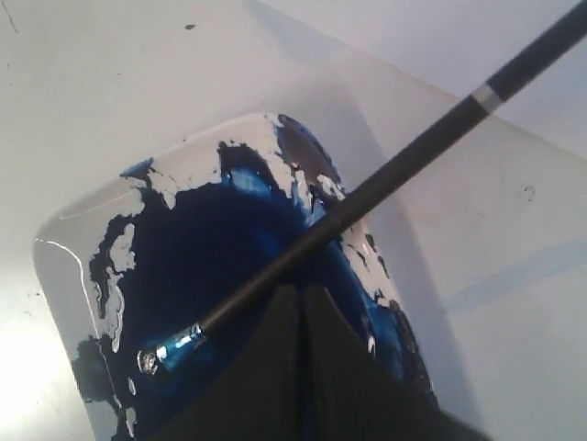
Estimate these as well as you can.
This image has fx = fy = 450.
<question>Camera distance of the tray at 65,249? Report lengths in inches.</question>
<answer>12 in</answer>
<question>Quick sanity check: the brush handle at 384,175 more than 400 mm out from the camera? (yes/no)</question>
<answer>no</answer>
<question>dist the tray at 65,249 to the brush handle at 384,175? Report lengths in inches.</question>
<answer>9 in</answer>
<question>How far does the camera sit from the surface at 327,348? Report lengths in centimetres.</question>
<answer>8 cm</answer>
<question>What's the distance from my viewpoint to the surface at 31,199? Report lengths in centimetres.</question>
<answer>35 cm</answer>
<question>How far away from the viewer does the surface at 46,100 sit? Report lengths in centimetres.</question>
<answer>33 cm</answer>
